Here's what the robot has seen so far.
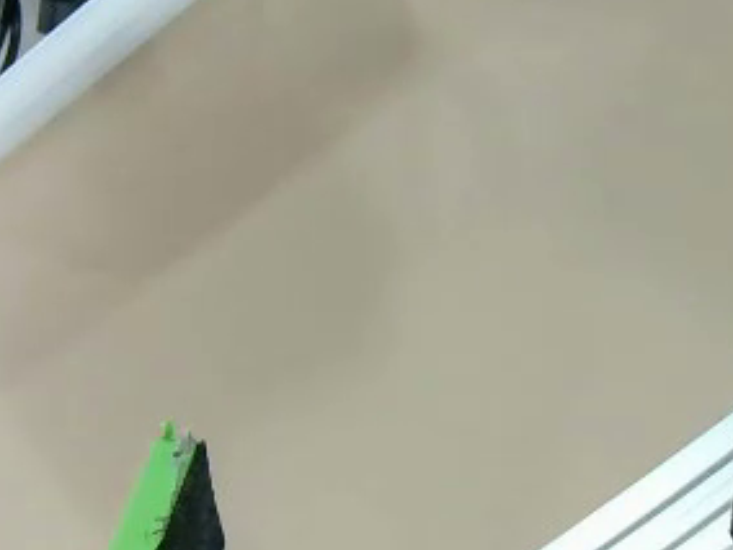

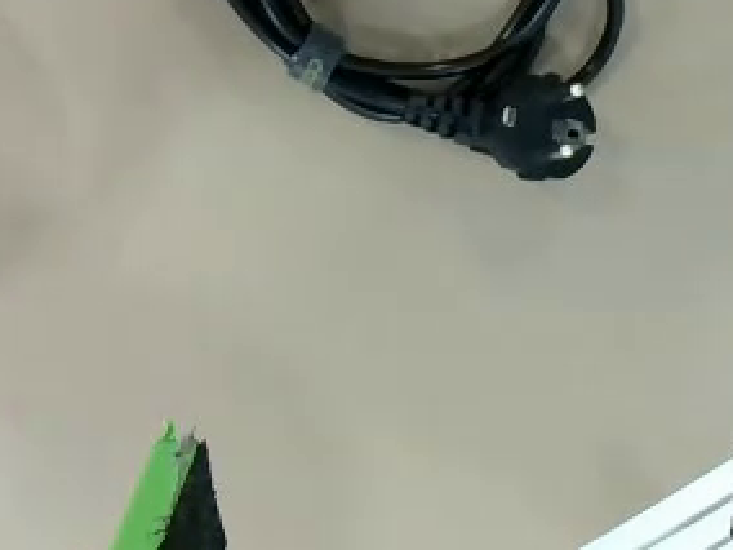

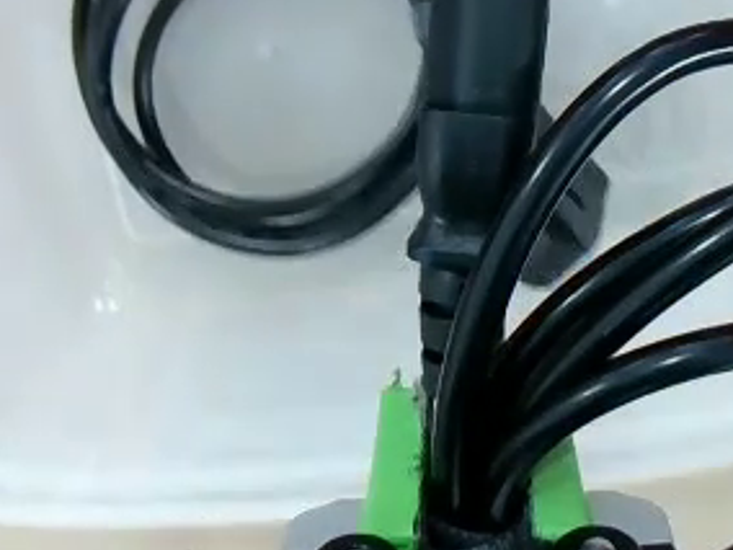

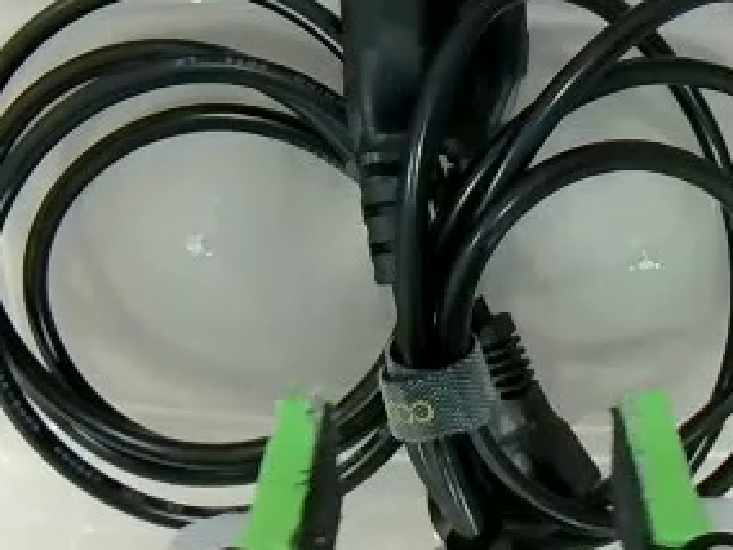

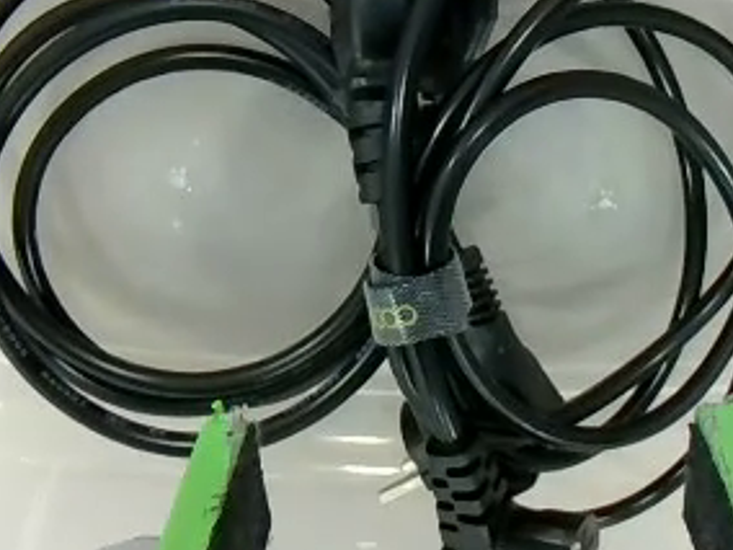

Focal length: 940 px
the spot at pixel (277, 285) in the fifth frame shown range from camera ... 25 cm.
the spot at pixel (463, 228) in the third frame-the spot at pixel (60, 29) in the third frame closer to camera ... The spot at pixel (463, 228) in the third frame.
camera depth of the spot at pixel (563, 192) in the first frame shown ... 49 cm.
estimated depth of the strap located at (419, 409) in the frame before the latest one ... 17 cm.
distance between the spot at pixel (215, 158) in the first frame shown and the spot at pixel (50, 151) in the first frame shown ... 10 cm.
